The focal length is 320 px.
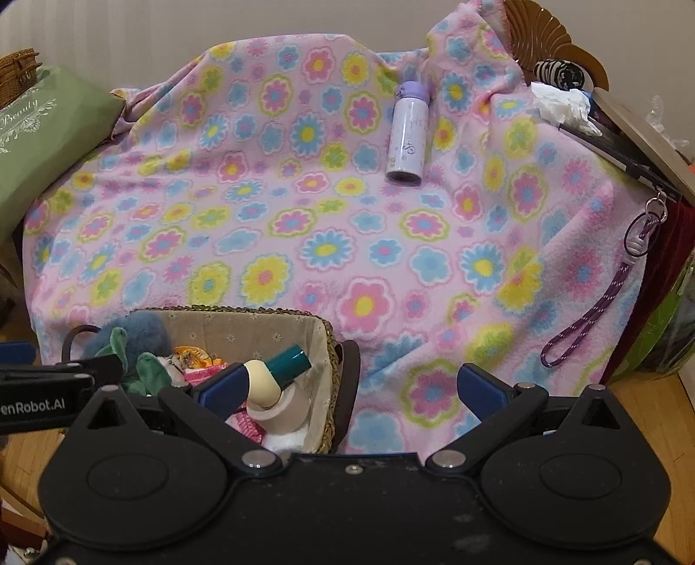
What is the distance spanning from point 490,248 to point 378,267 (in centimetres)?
14.5

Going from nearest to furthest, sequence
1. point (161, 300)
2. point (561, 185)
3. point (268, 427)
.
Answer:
point (268, 427)
point (561, 185)
point (161, 300)

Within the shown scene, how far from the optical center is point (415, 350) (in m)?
0.29

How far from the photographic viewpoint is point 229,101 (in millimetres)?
515

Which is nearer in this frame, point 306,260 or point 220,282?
point 220,282

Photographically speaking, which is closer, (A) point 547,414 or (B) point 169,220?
(A) point 547,414

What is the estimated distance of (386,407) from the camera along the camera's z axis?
0.955 ft

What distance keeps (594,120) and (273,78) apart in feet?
1.74

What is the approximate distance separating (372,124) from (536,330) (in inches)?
17.69

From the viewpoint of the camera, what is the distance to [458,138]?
0.49m

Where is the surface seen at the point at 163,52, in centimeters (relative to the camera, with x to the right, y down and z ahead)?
(-42.0, -51.2, 47.4)

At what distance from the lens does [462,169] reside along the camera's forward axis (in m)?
0.47

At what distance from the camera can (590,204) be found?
221 mm

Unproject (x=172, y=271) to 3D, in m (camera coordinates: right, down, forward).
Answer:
(-0.210, -0.018, 0.329)

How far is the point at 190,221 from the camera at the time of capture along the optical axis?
1.380 feet

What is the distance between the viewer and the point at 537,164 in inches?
12.24

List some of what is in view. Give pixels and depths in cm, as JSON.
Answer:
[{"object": "purple lanyard", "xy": [599, 304], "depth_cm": 22.1}, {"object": "lilac bottle", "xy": [408, 130], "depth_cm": 50.1}]

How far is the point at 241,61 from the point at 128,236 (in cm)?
38.3
